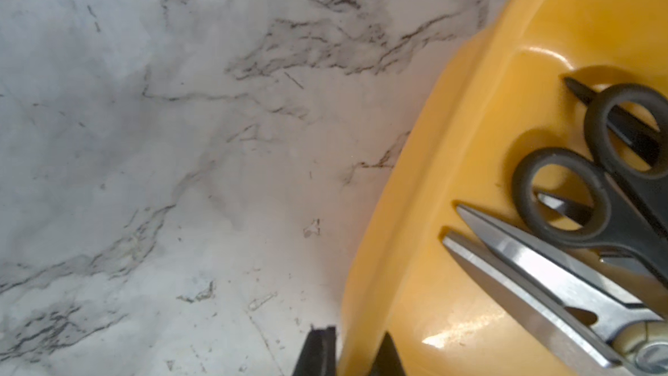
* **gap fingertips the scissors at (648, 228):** 0.114 m
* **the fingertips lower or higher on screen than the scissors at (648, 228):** lower
